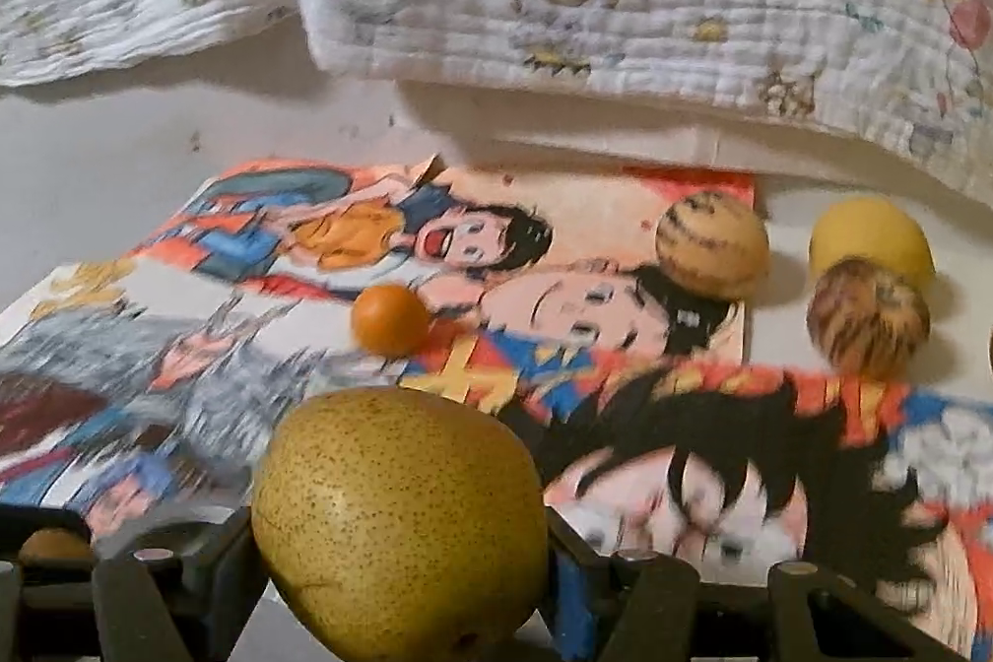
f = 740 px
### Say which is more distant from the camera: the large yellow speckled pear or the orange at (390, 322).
orange

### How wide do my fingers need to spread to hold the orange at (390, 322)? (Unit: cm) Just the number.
3.5

